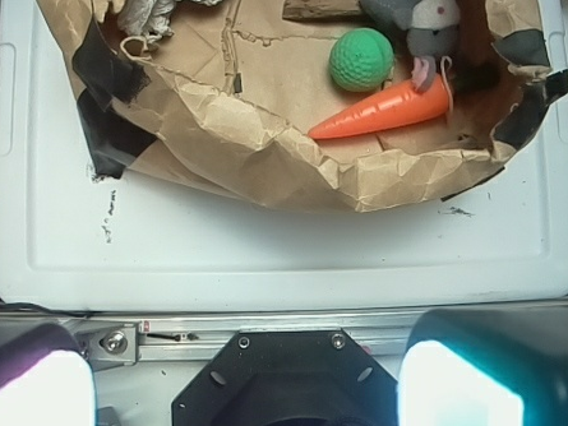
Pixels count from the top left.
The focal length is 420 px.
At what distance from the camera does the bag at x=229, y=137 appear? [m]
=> Around 0.190 meters.
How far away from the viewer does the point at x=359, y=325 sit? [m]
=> I'd say 0.305 meters.
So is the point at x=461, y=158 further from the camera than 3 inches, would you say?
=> yes
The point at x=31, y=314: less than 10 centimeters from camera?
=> no
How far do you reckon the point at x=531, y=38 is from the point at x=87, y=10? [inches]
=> They're about 8.6 inches apart.
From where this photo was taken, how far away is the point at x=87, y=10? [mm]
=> Roughly 187 millimeters.
